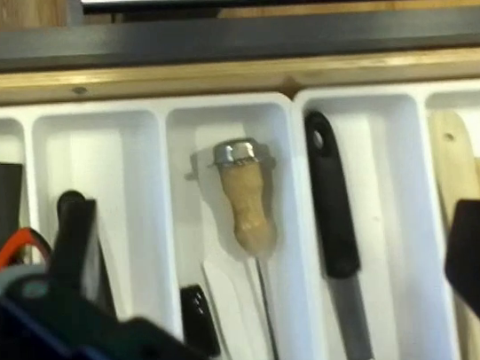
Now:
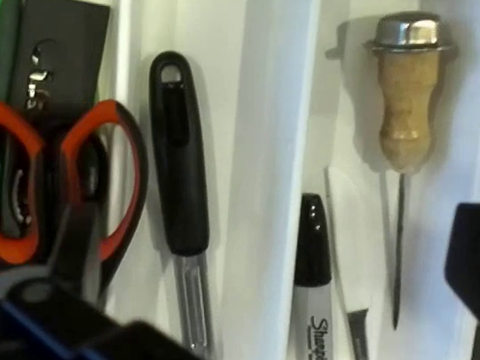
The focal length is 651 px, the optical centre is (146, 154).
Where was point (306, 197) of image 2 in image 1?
[188, 289]
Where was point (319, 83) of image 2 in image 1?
[182, 199]
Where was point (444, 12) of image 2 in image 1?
[259, 137]
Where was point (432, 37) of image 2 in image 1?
[250, 153]
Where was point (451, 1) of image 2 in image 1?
[261, 128]
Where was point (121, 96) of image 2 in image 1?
[36, 226]
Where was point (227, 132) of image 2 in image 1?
[122, 245]
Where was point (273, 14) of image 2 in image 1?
[140, 154]
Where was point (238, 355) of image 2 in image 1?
out of view
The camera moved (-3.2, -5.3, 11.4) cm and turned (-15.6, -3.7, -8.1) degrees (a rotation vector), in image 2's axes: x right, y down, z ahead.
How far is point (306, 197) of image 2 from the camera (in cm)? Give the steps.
In image 1: (188, 289)
Lens distortion: small
Corrected for the turn = (188, 289) rotated by (15.6, 3.7, 8.1) degrees = (223, 118)
Disparity in x = 223 − 306 = -83 px
Pixels from centre = 223 − 146 = 77 px
Depth = (focal length × move right − pixels from centre × move ahead) / disparity = (651 × (-3.2) − 77 × 11.4) / (-83) = (-2083.2 − 877.8) / (-83) = -2961 / (-83) = 35.7 cm
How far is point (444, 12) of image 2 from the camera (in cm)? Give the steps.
In image 1: (259, 137)
Lens distortion: small
Corrected for the turn = (259, 137) rotated by (15.6, 3.7, 8.1) degrees = (323, -27)
Disparity in x = 323 − 444 = -121 px
Pixels from centre = 323 − 146 = 177 px
Depth = (focal length × move right − pixels from centre × move ahead) / disparity = (651 × (-3.2) − 177 × 11.4) / (-121) = (-2083.2 − 2017.8) / (-121) = -4101 / (-121) = 33.9 cm
